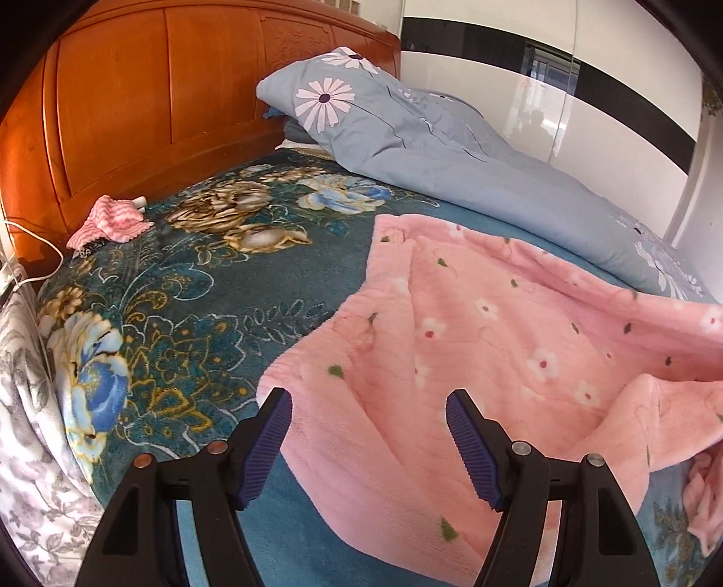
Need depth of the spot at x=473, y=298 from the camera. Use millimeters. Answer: 279 mm.
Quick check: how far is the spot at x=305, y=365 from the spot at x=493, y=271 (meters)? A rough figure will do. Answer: ~0.27 m
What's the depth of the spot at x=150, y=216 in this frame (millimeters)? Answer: Close to 403 mm.
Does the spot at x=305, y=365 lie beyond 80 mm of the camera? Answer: Yes
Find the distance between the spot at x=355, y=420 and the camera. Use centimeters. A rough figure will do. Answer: Close to 15 cm.
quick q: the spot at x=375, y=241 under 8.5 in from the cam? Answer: No
